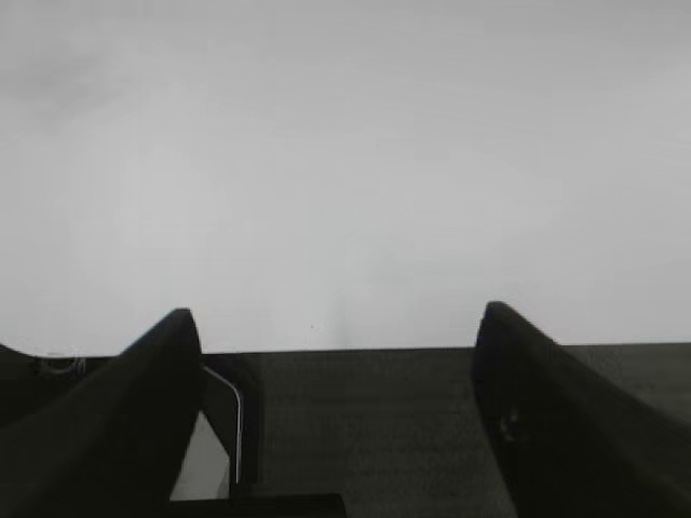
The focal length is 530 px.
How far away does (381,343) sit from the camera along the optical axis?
283mm

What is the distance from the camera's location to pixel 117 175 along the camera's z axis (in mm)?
274

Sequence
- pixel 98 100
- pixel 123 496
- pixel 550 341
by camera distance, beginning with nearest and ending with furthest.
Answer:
pixel 123 496 → pixel 550 341 → pixel 98 100

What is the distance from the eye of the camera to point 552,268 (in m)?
0.296

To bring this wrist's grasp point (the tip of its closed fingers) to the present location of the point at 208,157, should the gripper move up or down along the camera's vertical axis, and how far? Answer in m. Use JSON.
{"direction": "up", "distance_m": 0.069}

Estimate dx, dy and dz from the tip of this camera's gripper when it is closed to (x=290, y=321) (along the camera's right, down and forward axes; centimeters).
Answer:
(-2.9, 1.8, 15.8)

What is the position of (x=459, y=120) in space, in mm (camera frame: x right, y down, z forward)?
(62, -66, 294)

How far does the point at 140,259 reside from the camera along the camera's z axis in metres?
0.273

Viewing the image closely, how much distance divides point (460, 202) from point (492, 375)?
0.190 meters

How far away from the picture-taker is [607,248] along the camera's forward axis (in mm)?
299

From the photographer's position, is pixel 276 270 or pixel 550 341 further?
pixel 276 270

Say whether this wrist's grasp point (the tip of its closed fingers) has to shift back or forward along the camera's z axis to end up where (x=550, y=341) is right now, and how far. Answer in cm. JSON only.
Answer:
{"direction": "back", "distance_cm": 2.0}

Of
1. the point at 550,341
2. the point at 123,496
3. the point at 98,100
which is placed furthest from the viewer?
the point at 98,100

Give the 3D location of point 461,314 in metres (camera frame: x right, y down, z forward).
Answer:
(0.062, 0.041, 0.289)

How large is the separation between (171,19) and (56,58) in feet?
0.201

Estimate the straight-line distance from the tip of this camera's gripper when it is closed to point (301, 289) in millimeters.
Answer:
161

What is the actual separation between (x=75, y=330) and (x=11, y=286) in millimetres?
38

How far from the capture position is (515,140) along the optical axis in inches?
11.68

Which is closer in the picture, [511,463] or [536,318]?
[511,463]

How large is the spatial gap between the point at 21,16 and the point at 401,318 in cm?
25.2

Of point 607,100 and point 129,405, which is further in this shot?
point 607,100

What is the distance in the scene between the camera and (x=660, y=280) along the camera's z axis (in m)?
0.301

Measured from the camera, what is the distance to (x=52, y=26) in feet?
0.900

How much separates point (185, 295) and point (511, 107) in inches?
8.05

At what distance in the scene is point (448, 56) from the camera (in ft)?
0.967

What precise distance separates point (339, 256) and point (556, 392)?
8.01 inches

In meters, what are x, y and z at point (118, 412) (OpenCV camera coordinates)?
(-0.034, 0.026, 0.079)
